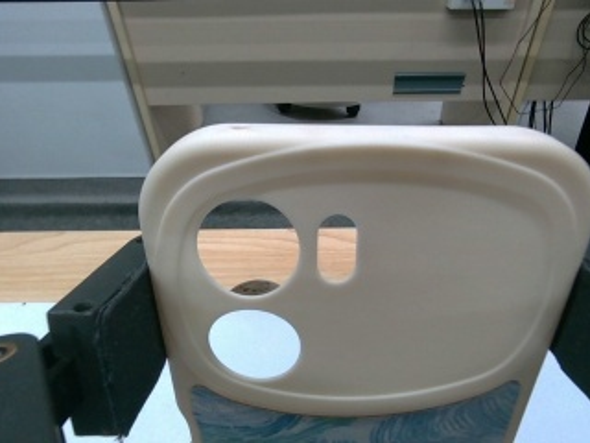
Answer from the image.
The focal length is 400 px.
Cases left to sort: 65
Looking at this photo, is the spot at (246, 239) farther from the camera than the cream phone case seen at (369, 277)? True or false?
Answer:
true
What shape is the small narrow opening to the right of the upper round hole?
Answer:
It is a tall oval slot with rounded ends.
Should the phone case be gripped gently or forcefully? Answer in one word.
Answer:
Gently
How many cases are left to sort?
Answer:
There are 65 cases left to sort.
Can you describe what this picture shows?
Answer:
A cream phone case with camera cutouts and a blue patterned area is held between two black gripper fingers, with a wood-coloured surface and office furniture behind it.
